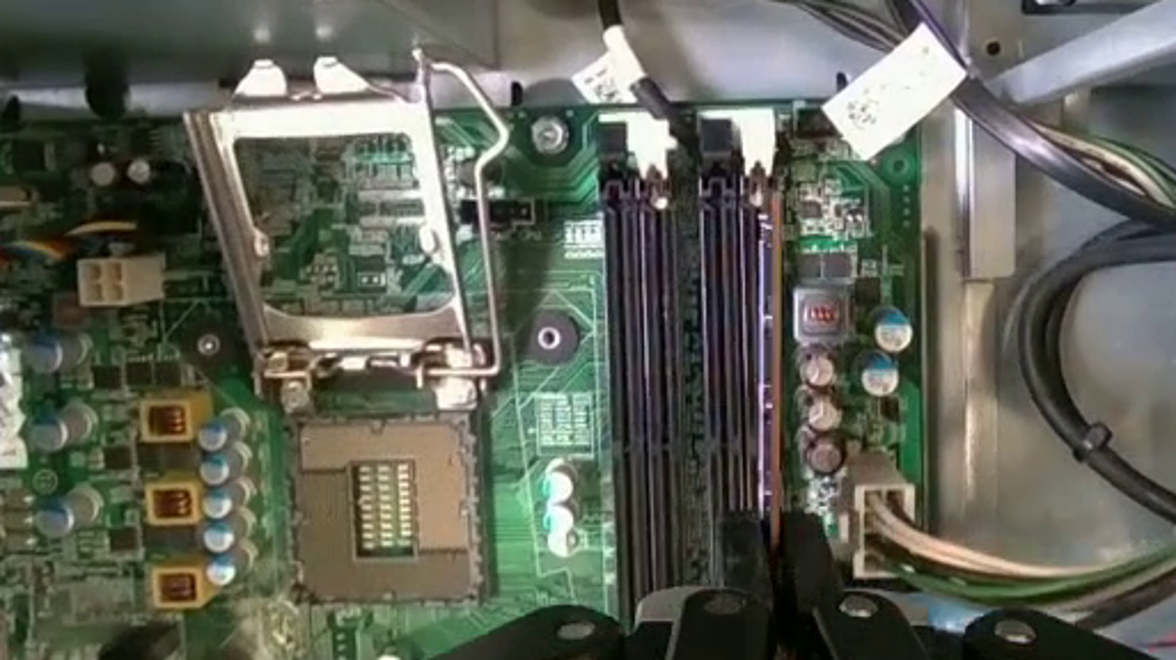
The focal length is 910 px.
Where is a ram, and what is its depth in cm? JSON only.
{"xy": [773, 459], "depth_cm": 18.8}
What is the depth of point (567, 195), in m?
0.19
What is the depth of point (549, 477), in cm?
19.4
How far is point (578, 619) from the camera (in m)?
0.11
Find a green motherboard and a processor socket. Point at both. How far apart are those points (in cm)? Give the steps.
Green motherboard: pixel (576, 411), depth ~ 19.7 cm
Processor socket: pixel (388, 500), depth ~ 19.8 cm
Difference in the image plane ~ 4.6 cm
Depth difference = 19.8 - 19.7 = 0.1 cm
Straight-line distance = sqrt(difference in the image plane**2 + depth difference**2) = sqrt(4.6**2 + 0.1**2) = 4.6 cm
